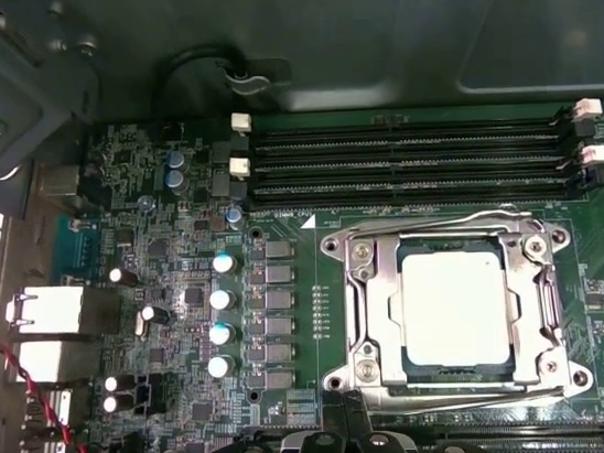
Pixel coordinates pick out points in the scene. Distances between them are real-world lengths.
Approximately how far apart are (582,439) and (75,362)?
19.0 cm

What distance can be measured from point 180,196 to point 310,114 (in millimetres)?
70

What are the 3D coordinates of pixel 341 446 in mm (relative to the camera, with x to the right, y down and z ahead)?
(10, 54, 104)

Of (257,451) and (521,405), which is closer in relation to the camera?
(257,451)

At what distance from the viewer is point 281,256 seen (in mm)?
178

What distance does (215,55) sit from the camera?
0.544 feet

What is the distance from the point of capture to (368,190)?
7.36 inches

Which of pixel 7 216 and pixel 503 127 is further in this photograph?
pixel 503 127

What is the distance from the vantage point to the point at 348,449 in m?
0.11

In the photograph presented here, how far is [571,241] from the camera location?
0.17 m

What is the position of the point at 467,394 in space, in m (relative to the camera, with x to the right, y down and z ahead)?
(0.063, 0.064, 0.161)

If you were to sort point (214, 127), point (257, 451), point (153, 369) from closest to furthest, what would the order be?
point (257, 451), point (153, 369), point (214, 127)

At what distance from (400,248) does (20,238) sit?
14.6cm

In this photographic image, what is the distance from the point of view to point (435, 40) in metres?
0.16

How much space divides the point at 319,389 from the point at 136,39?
0.483 ft

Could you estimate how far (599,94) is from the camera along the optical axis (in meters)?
0.19

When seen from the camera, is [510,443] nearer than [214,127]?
Yes

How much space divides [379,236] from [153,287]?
0.10 meters

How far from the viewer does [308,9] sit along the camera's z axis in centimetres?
14.8

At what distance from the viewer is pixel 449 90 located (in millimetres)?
189

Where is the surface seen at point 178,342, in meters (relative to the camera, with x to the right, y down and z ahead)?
(-0.051, 0.048, 0.179)

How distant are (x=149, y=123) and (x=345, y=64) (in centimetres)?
9.6

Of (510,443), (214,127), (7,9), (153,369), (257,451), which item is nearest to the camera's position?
(257,451)
